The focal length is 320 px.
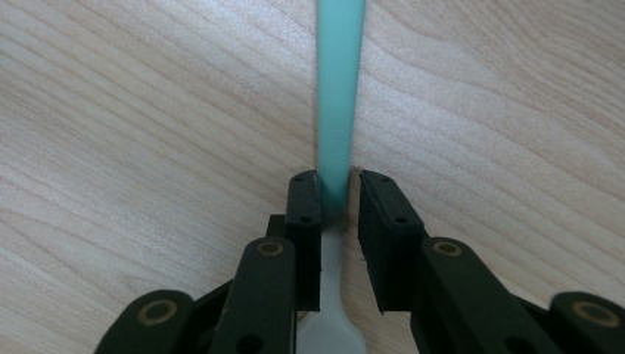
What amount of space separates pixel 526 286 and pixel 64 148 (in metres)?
0.17

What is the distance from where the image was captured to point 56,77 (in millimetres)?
102

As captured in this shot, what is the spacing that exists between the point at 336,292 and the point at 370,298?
0.067 ft

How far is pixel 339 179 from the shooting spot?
91mm

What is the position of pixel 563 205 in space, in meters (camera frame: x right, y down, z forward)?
(0.092, 0.011, 0.115)

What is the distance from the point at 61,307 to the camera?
120 mm

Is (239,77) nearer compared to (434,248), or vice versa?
(434,248)

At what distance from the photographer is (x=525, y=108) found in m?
0.11

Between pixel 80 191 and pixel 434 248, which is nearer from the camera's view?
pixel 434 248

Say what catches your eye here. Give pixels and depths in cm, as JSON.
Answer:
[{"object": "teal handle", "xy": [339, 89], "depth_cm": 8.8}]

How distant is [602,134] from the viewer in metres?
0.11

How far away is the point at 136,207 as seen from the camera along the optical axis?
11.2 centimetres

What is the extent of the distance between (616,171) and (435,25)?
0.274ft

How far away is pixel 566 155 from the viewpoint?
4.38 inches

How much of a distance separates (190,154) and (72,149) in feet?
0.13

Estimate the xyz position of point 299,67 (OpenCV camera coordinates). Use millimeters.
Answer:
(-4, -35, 104)

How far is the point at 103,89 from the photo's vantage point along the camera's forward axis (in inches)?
4.06

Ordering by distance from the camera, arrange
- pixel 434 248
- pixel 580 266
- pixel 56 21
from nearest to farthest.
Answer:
pixel 434 248 < pixel 56 21 < pixel 580 266
